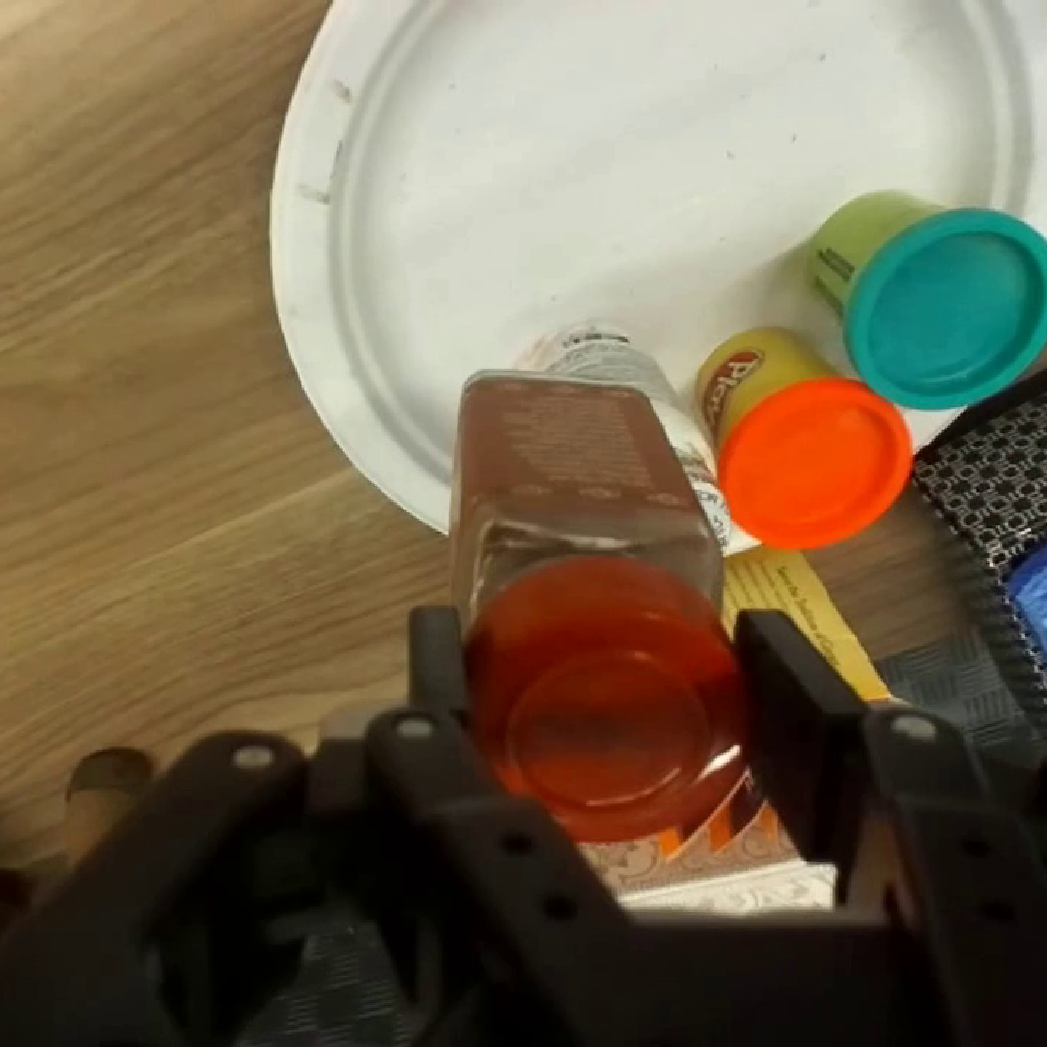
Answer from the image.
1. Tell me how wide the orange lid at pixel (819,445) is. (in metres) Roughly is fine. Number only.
0.05
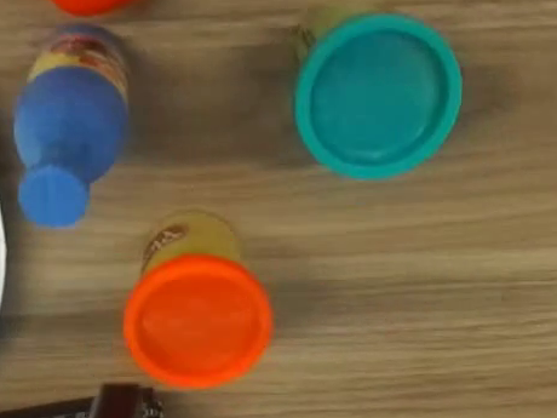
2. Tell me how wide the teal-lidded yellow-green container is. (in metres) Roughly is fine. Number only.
0.05
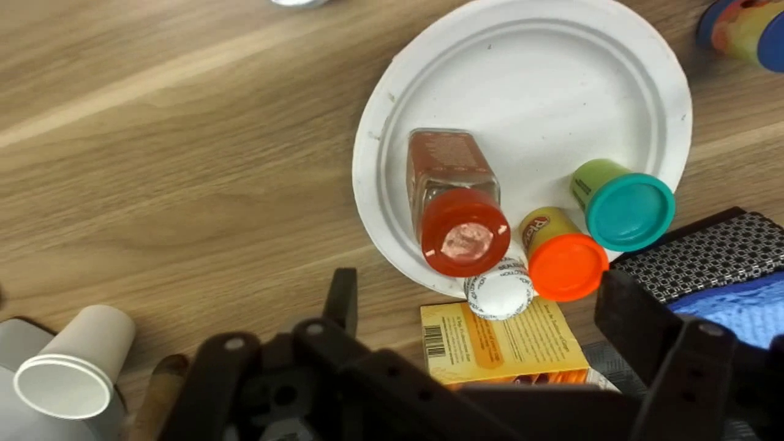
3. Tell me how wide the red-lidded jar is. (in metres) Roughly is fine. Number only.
0.05
